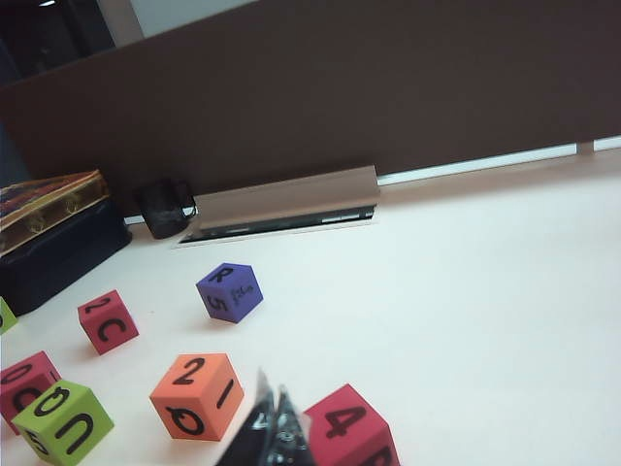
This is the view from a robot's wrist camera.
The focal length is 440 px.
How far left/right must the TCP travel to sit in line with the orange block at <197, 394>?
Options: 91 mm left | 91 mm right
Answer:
91 mm left
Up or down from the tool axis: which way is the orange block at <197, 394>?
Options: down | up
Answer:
down
